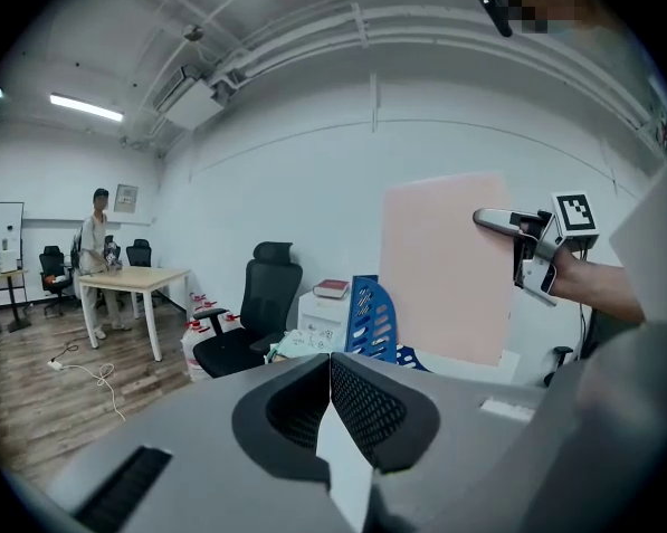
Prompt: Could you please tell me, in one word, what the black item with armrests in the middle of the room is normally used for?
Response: Sitting

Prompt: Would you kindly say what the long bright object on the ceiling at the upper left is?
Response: A ceiling light

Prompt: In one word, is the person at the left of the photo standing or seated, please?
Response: Standing

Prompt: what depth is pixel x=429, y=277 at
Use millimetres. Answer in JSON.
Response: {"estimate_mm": 266}

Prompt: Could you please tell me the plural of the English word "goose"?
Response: Geese

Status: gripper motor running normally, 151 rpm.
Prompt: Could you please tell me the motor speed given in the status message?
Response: 151 rpm

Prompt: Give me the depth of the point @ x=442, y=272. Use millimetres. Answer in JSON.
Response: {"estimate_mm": 251}

